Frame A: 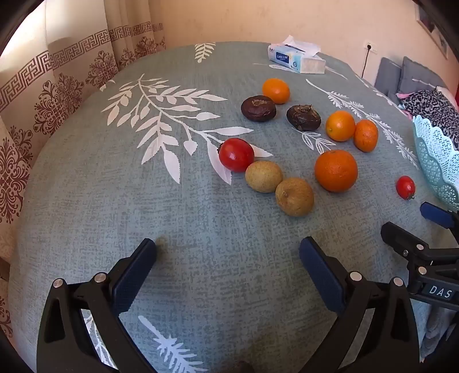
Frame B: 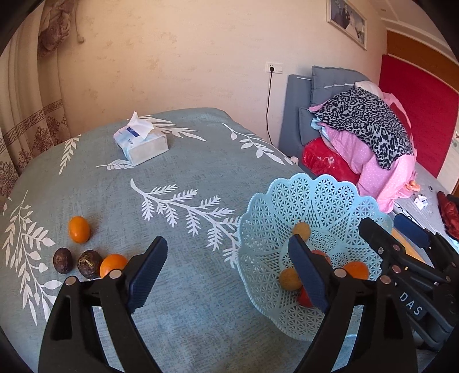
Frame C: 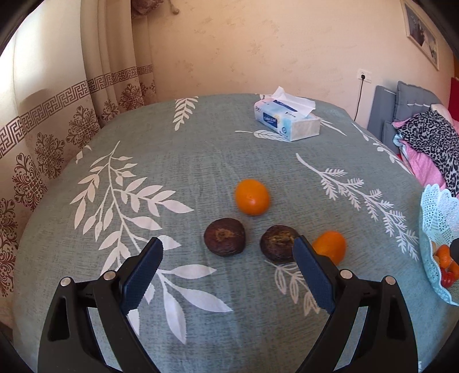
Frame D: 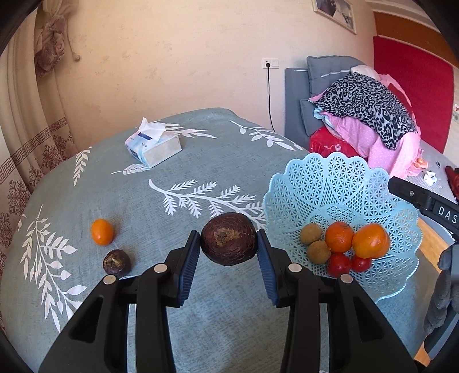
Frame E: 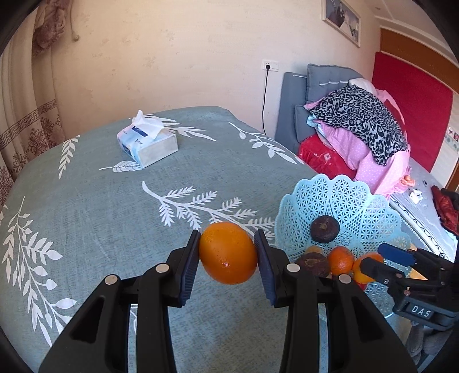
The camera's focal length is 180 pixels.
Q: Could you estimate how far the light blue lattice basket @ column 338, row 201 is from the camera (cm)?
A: Estimated at 24.0 centimetres.
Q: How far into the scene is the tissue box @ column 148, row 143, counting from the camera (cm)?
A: About 30.2 centimetres from the camera.
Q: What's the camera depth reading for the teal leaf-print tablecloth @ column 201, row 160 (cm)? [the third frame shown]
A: Its depth is about 27.5 centimetres.
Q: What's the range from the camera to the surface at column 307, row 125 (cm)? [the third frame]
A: 30.7 centimetres or so.
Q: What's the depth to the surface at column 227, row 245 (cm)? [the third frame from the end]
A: That's 15.4 centimetres.
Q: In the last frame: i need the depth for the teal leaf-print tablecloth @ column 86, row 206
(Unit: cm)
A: Close to 23.3 centimetres.
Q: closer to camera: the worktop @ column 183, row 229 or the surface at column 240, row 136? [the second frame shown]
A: The worktop @ column 183, row 229, I think.
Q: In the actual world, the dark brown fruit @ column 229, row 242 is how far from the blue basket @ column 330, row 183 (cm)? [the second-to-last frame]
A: They're about 20.7 centimetres apart.
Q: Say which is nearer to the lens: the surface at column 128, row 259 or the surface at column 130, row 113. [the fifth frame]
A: The surface at column 128, row 259 sits closer.
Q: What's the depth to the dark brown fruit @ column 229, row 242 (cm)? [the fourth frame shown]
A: 11.3 centimetres from the camera.
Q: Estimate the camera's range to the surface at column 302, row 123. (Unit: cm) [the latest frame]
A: 132.3 centimetres, roughly.
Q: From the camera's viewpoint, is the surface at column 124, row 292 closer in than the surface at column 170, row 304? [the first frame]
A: Yes.
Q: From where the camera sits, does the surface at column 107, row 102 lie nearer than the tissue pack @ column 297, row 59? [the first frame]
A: Yes.
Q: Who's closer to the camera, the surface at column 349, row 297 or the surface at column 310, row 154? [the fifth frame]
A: Going with the surface at column 349, row 297.
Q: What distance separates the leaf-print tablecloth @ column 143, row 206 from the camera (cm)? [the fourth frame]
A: It's about 26.9 centimetres away.
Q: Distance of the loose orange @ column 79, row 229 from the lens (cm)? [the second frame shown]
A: Roughly 18.1 centimetres.
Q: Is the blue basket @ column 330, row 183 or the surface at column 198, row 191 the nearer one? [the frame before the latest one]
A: The blue basket @ column 330, row 183, by the look of it.
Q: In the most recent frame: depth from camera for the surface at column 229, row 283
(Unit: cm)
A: Its depth is about 10.4 centimetres.
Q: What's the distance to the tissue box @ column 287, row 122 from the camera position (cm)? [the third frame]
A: The camera is 29.6 centimetres from the tissue box @ column 287, row 122.
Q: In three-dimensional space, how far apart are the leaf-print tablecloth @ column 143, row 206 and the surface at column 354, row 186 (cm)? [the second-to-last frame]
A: Approximately 34.1 centimetres.
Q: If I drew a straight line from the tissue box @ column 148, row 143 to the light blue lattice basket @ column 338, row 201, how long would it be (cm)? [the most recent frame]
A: Close to 34.7 centimetres.
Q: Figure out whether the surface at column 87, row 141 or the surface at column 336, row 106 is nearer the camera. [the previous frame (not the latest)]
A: Pretty sure it's the surface at column 87, row 141.
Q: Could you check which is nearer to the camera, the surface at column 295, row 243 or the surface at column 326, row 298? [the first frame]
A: It looks like the surface at column 326, row 298 is nearer.
